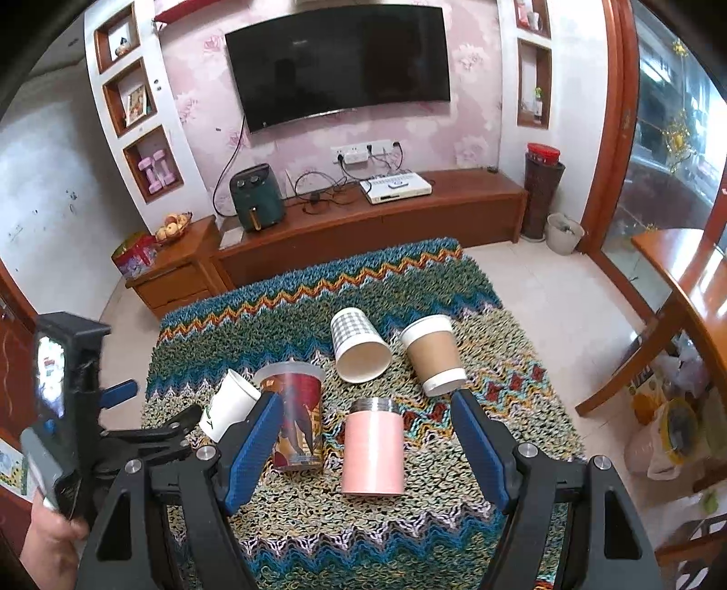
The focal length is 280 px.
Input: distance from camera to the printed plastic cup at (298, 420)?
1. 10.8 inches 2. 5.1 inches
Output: 1. 10.8 inches
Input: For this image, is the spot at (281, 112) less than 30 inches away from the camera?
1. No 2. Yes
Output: 1. No
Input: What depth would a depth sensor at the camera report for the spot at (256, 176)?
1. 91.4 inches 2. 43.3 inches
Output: 2. 43.3 inches
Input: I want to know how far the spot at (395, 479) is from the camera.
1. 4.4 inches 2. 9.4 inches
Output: 2. 9.4 inches
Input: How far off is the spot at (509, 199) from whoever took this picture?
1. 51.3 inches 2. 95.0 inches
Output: 1. 51.3 inches
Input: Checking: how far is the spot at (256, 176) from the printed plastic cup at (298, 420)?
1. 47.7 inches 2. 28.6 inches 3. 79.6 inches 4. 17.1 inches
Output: 1. 47.7 inches
